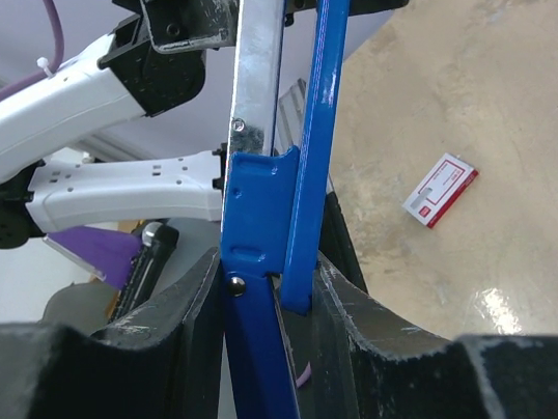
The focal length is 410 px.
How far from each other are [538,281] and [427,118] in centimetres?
21.5

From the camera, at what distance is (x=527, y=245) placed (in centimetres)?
32.5

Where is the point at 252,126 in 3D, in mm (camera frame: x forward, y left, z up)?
(120, 8, 25)

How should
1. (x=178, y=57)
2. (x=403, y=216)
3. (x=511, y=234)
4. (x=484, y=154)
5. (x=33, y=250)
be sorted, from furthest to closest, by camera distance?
(x=33, y=250) → (x=403, y=216) → (x=484, y=154) → (x=511, y=234) → (x=178, y=57)

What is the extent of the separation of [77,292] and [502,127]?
1363mm

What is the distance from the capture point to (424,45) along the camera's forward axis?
19.94 inches

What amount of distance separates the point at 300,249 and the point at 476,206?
30.8 centimetres

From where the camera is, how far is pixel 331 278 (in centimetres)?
10.9

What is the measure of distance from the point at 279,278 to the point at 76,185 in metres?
0.353

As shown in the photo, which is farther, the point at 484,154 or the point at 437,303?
the point at 484,154

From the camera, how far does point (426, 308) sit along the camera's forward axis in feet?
1.203

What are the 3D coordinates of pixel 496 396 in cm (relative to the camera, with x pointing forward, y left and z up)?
(3.1, -1.7, -1.4)

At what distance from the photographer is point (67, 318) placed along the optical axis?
1272 millimetres

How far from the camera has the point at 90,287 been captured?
1356 mm

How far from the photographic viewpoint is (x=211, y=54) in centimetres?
63.8

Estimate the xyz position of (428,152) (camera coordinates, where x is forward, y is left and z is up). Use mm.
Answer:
(434, -159, 60)

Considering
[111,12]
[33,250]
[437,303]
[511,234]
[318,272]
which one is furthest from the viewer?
[33,250]

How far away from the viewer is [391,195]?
449 millimetres

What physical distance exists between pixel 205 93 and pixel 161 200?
33.0 cm

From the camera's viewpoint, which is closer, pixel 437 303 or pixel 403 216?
pixel 437 303

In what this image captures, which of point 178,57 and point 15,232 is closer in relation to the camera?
point 178,57

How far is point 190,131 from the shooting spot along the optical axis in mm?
736

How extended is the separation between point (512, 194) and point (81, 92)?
0.365m
